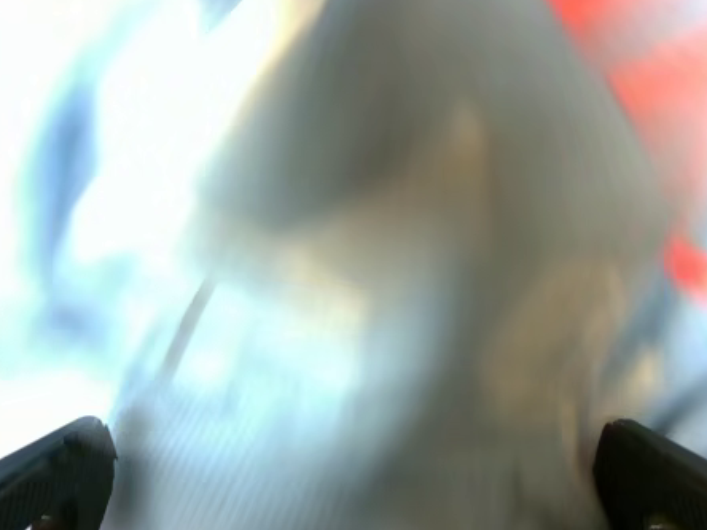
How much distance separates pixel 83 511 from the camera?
86mm

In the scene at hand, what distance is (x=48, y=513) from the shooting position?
0.256 ft

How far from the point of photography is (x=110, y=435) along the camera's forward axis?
0.313 ft

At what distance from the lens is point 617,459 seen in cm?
8.9

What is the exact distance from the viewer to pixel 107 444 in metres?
0.094

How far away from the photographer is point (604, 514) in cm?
9.4

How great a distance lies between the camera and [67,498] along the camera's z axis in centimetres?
8.2

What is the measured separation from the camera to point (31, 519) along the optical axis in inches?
2.87

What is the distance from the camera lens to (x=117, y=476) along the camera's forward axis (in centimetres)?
9.7
